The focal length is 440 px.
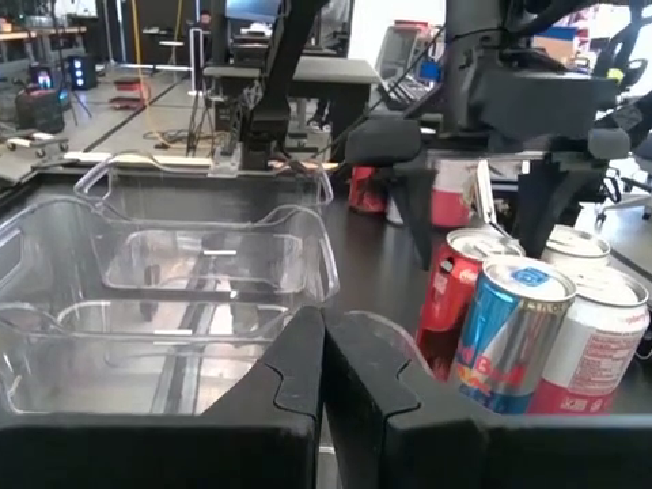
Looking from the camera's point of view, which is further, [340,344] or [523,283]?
[523,283]

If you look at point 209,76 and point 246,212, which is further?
point 209,76

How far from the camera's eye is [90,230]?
39.9 cm

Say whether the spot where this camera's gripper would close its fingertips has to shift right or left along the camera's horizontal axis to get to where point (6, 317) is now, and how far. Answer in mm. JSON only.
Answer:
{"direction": "left", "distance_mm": 185}

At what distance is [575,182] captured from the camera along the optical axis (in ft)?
1.032

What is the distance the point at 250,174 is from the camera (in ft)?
2.413

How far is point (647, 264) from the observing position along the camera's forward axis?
2744 mm

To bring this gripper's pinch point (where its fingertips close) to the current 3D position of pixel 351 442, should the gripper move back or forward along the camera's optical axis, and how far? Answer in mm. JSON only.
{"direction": "back", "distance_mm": 28}

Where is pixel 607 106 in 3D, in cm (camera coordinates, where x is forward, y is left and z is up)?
(26.4, -16.0, 7.8)

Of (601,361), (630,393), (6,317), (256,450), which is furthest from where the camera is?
(630,393)

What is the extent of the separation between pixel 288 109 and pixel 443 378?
48.3 cm

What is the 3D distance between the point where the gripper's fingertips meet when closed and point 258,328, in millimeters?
309

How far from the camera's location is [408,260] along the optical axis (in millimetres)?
559

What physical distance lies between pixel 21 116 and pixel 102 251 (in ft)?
13.930

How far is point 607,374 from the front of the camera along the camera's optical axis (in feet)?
0.917

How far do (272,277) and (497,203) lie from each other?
52.5cm

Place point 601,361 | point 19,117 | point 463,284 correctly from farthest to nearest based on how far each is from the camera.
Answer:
point 19,117, point 463,284, point 601,361

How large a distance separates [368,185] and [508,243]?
36.4 cm

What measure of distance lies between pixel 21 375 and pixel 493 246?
32.4cm

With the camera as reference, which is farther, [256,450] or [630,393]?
[630,393]

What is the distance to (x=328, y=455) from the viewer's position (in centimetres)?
29.4

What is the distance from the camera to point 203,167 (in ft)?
2.541

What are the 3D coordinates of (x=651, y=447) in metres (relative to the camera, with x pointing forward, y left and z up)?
(0.037, -0.026, -0.016)

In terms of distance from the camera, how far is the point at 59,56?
13.805 feet

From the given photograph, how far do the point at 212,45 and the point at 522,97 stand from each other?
1.083 m

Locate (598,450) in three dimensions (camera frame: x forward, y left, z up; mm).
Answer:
(37, -22, -17)

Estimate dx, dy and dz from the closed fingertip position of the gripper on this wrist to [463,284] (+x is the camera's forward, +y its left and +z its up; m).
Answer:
(0.209, -0.096, -0.008)
